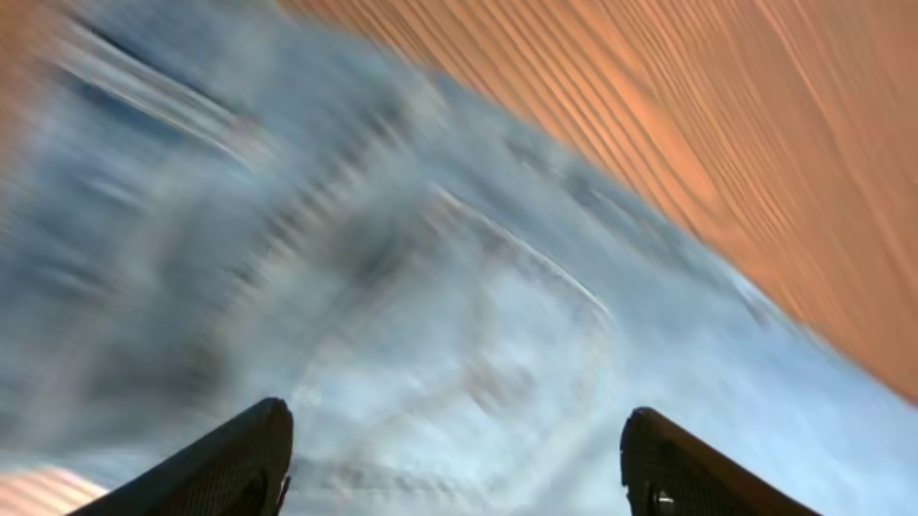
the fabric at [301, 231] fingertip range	13.6 cm.
